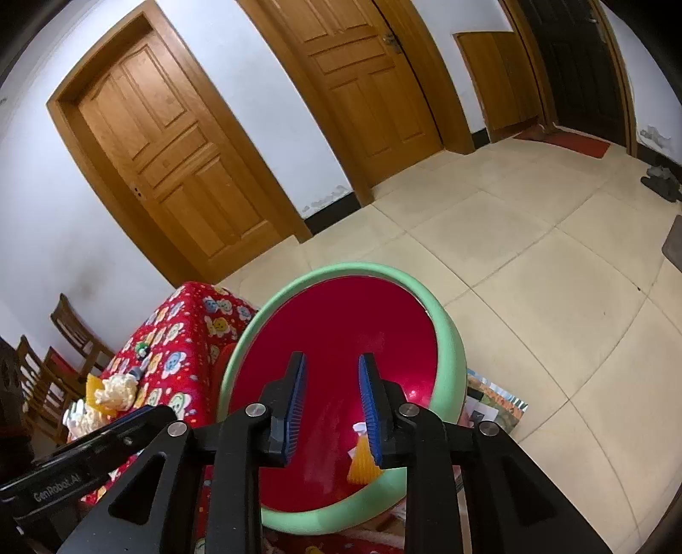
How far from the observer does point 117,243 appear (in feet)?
4.140

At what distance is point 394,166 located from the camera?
170.4cm

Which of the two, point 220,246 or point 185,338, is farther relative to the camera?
point 220,246

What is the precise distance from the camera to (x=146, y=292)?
1.519 metres

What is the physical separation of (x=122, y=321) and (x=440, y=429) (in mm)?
2270

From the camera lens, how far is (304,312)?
299 mm

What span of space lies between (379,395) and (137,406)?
30.5cm

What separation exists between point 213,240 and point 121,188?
0.794m

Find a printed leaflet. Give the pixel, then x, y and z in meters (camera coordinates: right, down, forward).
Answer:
(495, 409), at (0.230, 0.169, 0.299)

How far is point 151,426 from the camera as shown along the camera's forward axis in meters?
0.108

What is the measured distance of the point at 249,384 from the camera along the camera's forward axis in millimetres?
281

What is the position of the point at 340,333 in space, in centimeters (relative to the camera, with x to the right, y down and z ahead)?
(0.7, 4.9, 31.3)

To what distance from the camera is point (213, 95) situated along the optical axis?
0.990 metres

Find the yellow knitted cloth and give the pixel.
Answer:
(362, 463)

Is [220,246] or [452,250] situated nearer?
[452,250]

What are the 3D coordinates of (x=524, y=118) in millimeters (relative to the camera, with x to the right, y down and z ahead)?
(1524, -1391, 1351)

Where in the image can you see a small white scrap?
[360, 427]

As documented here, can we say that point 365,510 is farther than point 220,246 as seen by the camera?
No

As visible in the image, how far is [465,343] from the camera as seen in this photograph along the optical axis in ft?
2.253

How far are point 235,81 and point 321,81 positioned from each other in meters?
0.551
